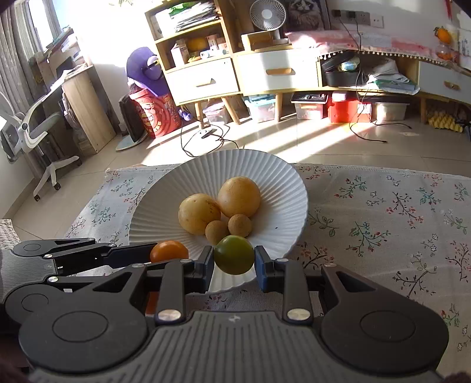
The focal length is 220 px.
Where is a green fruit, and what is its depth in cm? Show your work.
Pixel: (234, 255)
Endpoints: (234, 235), (234, 274)
Size in pixels = 274 - 235 = 39 px
Real size ≈ 2.5 cm
Distance from the camera = focal length * real size / size in pixels = 220 * 2.5 / 39 = 14.1 cm
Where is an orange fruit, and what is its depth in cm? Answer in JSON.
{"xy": [167, 250], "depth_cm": 17.5}
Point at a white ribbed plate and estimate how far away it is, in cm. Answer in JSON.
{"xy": [278, 222], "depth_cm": 21.9}
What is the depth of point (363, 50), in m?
0.668
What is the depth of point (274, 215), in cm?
23.2
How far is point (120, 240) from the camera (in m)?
0.284
